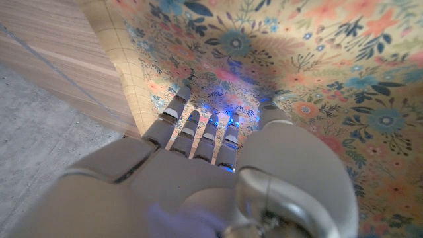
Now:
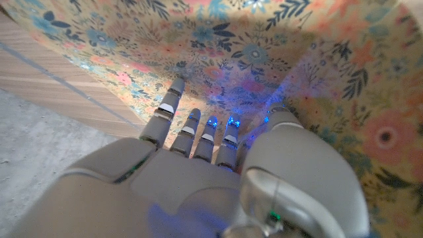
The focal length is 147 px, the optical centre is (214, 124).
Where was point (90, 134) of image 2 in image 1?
[60, 108]
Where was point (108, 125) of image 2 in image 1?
[81, 103]
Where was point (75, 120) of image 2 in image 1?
[45, 90]
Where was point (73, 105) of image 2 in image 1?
[40, 73]
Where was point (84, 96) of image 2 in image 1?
[51, 67]
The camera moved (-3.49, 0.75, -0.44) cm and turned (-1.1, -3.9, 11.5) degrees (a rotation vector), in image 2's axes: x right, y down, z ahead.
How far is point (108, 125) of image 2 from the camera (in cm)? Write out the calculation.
In image 1: (81, 103)
Lens distortion: small
With the camera's turn undone = (81, 103) rotated by (1.1, 3.9, -11.5) degrees = (96, 126)
Shift in x = 96 - 108 = -12 px
Pixels from centre = 96 - 214 = -118 px
Depth = (focal length * move right - pixels from centre * move ahead) / shift = (147 * (-3.49) - (-118) * (-0.44)) / (-12) = (-513.03 - 51.92) / (-12) = -564.95 / (-12) = 47.1 cm
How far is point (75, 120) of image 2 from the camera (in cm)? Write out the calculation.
In image 1: (45, 90)
Lens distortion: small
With the camera's turn undone = (45, 90) rotated by (1.1, 3.9, -11.5) degrees = (63, 121)
Shift in x = 63 - 75 = -12 px
Pixels from centre = 63 - 214 = -151 px
Depth = (focal length * move right - pixels from centre * move ahead) / shift = (147 * (-3.49) - (-151) * (-0.44)) / (-12) = (-513.03 - 66.44) / (-12) = -579.47 / (-12) = 48.3 cm
